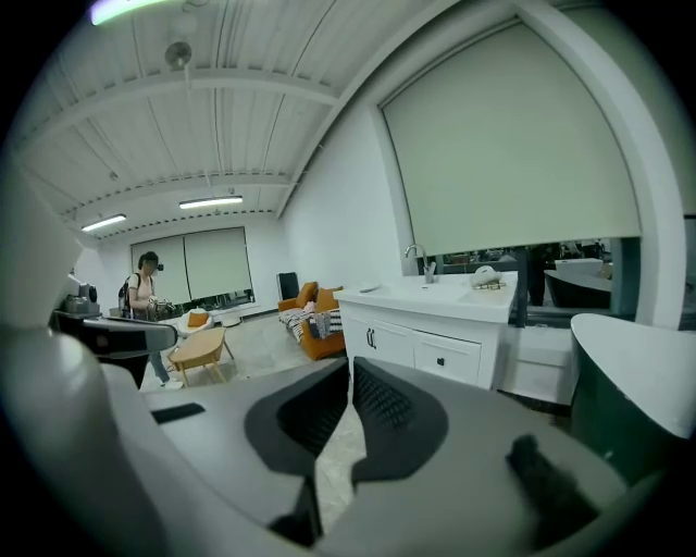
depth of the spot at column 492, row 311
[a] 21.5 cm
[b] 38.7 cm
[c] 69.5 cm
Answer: b
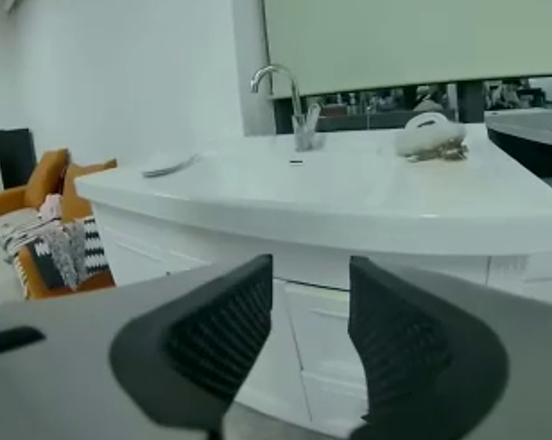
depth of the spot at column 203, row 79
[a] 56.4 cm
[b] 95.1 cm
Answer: b
